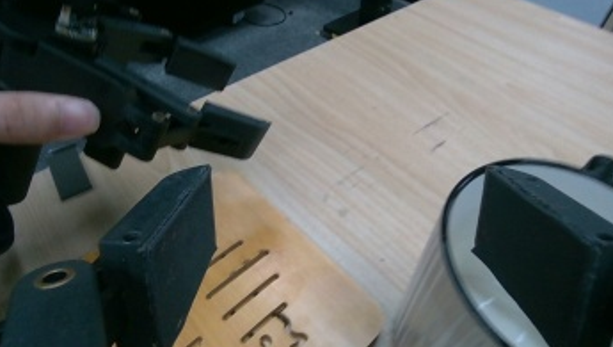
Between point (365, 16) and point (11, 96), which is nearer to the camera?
point (11, 96)

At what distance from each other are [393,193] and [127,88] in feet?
0.594

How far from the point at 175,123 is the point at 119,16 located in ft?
0.292

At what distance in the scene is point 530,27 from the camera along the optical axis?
0.425m

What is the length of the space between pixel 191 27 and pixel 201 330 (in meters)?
1.465

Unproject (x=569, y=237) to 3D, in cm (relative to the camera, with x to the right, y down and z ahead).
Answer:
(4.6, 1.1, 6.7)

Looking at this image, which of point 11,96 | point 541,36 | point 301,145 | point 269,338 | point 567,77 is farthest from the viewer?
point 541,36

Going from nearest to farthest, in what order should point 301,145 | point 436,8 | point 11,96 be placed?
point 11,96
point 301,145
point 436,8

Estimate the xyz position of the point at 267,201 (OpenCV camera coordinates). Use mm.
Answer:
(-25, 18, 246)

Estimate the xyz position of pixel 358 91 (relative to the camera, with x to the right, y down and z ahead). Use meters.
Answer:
(0.046, -0.073, 0.343)

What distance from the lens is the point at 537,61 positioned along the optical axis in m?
0.379

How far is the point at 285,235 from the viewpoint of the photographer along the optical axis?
0.753ft

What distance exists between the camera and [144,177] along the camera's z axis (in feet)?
0.906

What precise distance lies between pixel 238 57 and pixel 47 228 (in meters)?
1.300

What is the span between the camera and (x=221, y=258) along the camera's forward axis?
8.67 inches

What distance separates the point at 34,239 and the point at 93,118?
141 mm

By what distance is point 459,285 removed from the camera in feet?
0.394

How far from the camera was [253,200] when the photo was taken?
0.246m

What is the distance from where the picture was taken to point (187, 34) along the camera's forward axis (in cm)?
147.5

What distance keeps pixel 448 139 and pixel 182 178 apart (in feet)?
0.856

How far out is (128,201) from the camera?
0.262 metres
